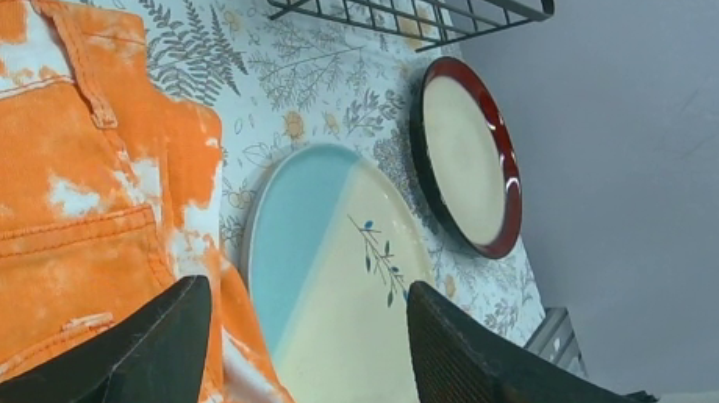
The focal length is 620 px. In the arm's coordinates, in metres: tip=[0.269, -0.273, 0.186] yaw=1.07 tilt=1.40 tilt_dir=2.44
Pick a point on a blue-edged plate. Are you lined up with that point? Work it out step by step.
Blue-edged plate: at (333, 252)
Going straight down, the gripper lands at: (1, 368)
Error right in the image ≈ 0.200 m
Error up in the image ≈ 0.108 m
Image right, in the arm's axes = (cos(yaw), sin(yaw)) = (cos(1.07), sin(1.07)) = (0.480, 0.877)
Image up, in the arm's axes = (-sin(yaw), cos(yaw)) = (-0.877, 0.480)
Move = error right × image right + error up × image up = 0.200 × (0.480, 0.877) + 0.108 × (-0.877, 0.480) = (0.001, 0.227) m
Goal = tip + move = (0.269, -0.273) + (0.001, 0.227) = (0.270, -0.046) m
Length of the move = √(0.001² + 0.227²) = 0.227 m
Lined up (within 0.02 m)? 0.227 ≥ 0.02, so no
